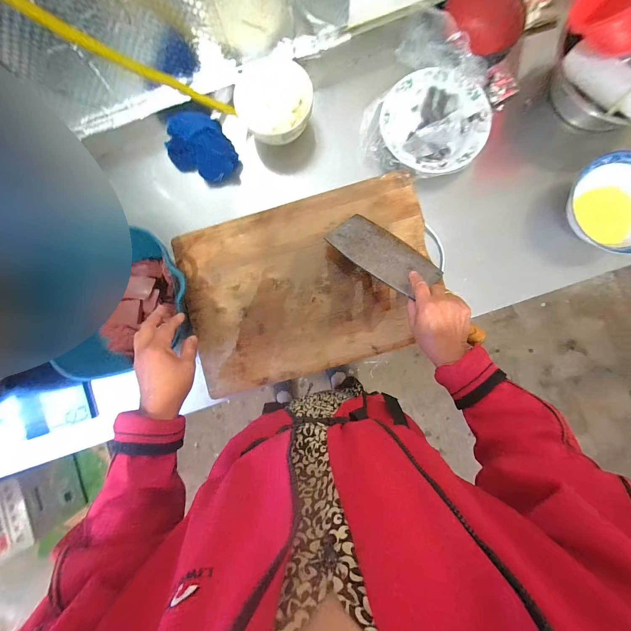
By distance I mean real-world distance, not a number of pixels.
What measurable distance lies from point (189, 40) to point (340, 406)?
2.225 ft

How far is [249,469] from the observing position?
0.304 meters

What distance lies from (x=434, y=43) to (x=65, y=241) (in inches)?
34.21

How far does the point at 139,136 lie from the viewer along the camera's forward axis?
1.984 feet

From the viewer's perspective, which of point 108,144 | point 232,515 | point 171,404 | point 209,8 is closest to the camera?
point 232,515

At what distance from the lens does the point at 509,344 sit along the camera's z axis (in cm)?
119.1

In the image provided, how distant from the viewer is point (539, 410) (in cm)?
32.9

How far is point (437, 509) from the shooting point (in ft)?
0.653

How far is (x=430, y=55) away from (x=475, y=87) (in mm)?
104

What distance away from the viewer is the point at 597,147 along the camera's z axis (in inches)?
20.37

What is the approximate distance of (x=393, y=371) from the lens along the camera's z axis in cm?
128.3

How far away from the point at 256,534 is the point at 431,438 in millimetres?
1251

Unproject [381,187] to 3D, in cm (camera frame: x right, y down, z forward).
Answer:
(12.9, -25.1, 54.0)

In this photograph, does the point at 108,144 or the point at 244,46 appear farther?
the point at 108,144

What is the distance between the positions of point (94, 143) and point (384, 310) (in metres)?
0.690

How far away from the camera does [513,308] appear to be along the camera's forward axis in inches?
46.10

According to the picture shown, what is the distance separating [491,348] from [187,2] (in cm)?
138.4

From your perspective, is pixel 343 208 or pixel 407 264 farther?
pixel 343 208

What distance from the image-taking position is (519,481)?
25.1 centimetres

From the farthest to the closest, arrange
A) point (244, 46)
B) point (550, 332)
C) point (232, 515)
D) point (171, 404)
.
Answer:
point (550, 332), point (244, 46), point (171, 404), point (232, 515)

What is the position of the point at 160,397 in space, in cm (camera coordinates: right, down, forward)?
(-19.1, 10.1, 34.0)

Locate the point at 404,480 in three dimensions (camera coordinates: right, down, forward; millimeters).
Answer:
(74, 137, 229)
